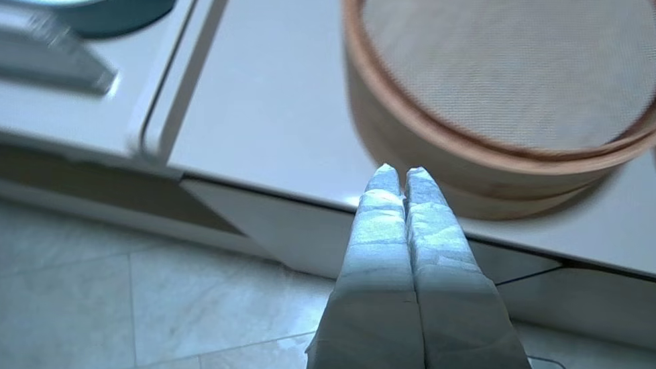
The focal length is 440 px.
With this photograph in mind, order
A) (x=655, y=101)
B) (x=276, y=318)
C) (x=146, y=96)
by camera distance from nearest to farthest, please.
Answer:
1. (x=655, y=101)
2. (x=146, y=96)
3. (x=276, y=318)

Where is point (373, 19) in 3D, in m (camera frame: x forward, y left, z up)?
(0.329, -0.035, 0.123)

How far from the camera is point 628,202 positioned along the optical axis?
36.3 centimetres

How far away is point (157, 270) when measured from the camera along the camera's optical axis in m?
1.224

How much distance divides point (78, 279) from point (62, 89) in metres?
0.977

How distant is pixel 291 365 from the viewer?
1126 mm

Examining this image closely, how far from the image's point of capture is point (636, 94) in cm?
29.8

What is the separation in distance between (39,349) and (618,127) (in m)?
1.425

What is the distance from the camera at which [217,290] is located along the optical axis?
119.3 cm

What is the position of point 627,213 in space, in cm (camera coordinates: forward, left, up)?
(36.0, -26.2, -2.5)

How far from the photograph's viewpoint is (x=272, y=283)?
1.180 meters

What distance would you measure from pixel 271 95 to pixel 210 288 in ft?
2.957

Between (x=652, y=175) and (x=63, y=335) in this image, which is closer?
(x=652, y=175)

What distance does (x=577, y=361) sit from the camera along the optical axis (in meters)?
1.026

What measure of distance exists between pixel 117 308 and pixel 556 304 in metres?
1.097

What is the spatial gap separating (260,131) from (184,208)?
533mm

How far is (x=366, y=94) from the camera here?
297 millimetres

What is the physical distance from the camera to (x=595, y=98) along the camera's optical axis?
300 mm

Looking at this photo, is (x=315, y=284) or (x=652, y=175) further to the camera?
(x=315, y=284)

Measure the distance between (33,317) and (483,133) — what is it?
4.477 ft

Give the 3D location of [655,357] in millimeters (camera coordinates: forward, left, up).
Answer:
(1010, -821, -435)

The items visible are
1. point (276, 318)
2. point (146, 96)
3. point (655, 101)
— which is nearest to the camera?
point (655, 101)

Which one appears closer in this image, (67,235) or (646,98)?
(646,98)
